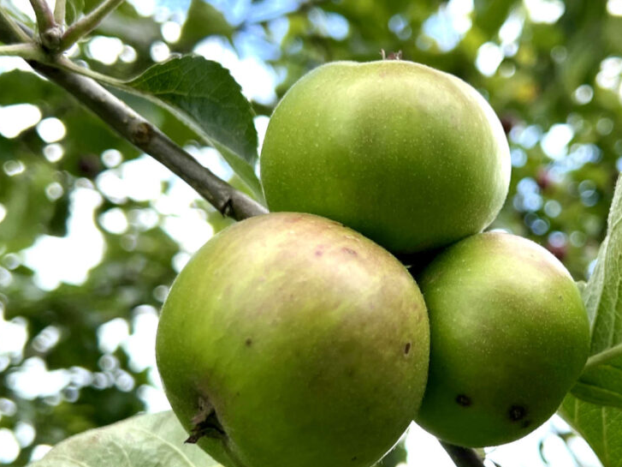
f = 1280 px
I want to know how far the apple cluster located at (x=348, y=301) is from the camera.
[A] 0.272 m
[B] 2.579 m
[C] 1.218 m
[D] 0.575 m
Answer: A
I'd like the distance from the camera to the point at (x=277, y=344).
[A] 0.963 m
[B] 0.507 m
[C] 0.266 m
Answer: C
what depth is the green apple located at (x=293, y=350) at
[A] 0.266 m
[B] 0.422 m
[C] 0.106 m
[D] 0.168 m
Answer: A
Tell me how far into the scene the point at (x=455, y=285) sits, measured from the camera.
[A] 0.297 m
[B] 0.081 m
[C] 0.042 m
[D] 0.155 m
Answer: A
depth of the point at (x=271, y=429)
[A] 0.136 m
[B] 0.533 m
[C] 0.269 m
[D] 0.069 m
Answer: C
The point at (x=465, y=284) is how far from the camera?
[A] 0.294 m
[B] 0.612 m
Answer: A
